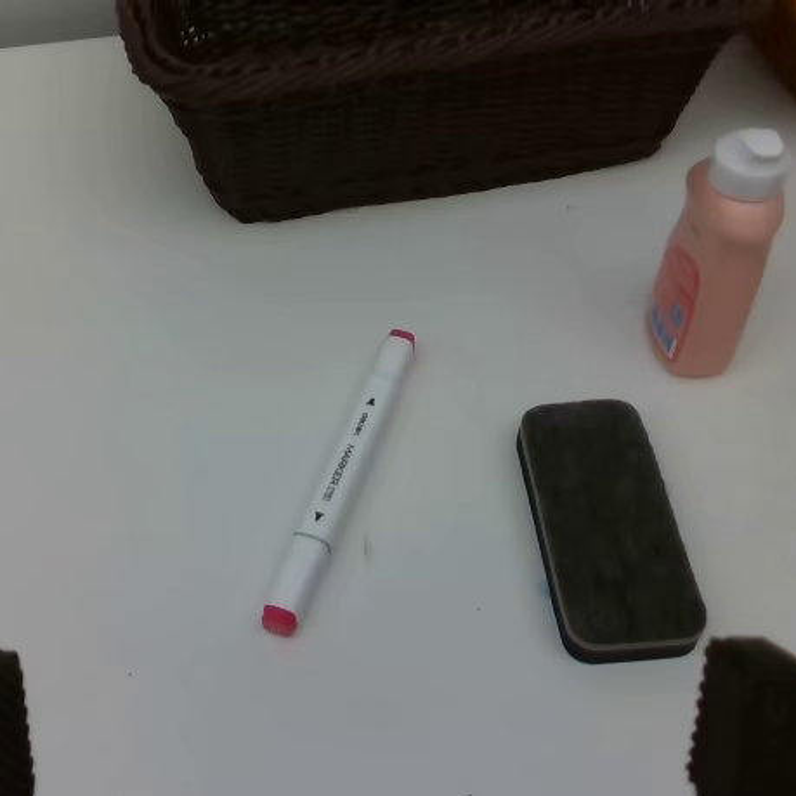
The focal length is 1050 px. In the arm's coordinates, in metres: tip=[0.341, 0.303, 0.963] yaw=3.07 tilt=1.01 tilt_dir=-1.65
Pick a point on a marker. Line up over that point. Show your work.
Marker: pixel (344, 476)
Spot straight below the gripper: below the image
Error right in the image ≈ 0.009 m
Error up in the image ≈ 0.194 m
Image right, in the arm's axes = (cos(yaw), sin(yaw)) = (cos(3.07), sin(3.07)) = (-0.997, 0.072)
Image up, in the arm's axes = (-sin(yaw), cos(yaw)) = (-0.072, -0.997)
Move = error right * image right + error up * image up = 0.009 * (-0.997, 0.072) + 0.194 * (-0.072, -0.997) = (-0.023, -0.193) m
Goal = tip + move = (0.341, 0.303) + (-0.023, -0.193) = (0.318, 0.110) m
Length of the move = sqrt((-0.023)^2 + (-0.193)^2) = 0.194 m
Already lined up (within 0.02 m)? 0.194 >= 0.02, so no
